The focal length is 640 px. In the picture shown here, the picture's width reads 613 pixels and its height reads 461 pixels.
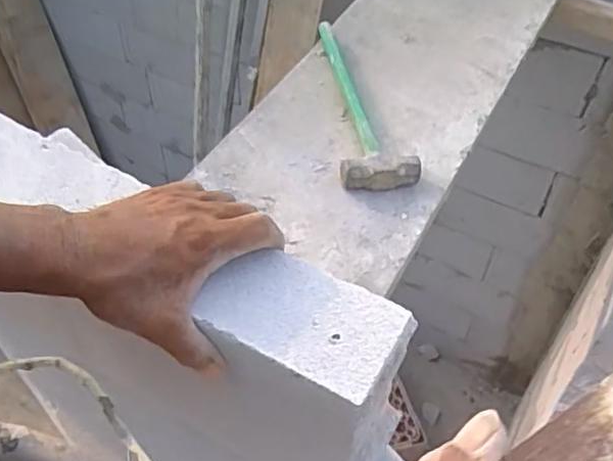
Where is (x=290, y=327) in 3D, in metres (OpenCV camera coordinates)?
(-0.010, 0.058, 0.382)

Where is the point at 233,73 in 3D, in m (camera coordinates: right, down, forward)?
(-0.253, -0.544, 2.189)

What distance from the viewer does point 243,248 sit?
389 mm

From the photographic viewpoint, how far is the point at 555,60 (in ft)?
5.779

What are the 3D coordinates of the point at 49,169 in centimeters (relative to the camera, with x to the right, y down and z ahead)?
(-18.4, -4.4, 44.9)

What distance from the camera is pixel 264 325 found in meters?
0.382

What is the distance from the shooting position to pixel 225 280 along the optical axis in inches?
15.70

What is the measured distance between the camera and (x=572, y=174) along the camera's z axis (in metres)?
2.025

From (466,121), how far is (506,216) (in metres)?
1.386

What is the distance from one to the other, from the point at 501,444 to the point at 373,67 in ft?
2.771

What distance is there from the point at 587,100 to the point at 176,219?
1.727 m

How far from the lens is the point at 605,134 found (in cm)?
188.0

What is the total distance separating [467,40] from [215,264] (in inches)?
33.24

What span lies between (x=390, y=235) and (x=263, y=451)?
0.350 meters

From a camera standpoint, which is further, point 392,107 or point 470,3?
point 470,3

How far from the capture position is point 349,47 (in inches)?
40.68

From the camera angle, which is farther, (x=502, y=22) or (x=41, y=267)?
(x=502, y=22)

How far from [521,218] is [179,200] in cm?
201.5

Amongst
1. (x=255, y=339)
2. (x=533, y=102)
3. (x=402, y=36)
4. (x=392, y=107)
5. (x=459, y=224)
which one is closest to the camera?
(x=255, y=339)

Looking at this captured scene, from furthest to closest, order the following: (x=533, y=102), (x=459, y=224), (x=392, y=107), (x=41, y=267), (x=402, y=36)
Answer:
(x=459, y=224) → (x=533, y=102) → (x=402, y=36) → (x=392, y=107) → (x=41, y=267)

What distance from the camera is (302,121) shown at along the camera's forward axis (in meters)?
0.924

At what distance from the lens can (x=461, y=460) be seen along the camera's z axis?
22.4 centimetres

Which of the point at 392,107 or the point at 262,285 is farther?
the point at 392,107
